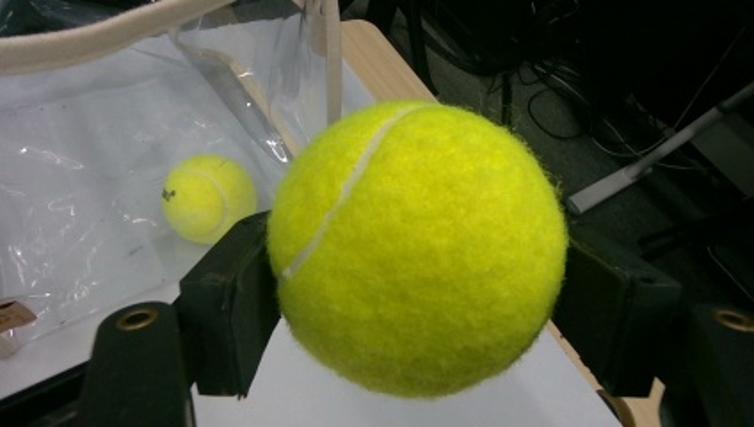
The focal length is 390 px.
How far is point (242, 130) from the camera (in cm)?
37.5
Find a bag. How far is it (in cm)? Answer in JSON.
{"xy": [189, 77], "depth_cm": 39.0}
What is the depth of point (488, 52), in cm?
153.4
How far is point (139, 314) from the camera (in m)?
0.065
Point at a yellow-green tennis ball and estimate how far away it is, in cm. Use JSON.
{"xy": [417, 242], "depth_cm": 6.5}
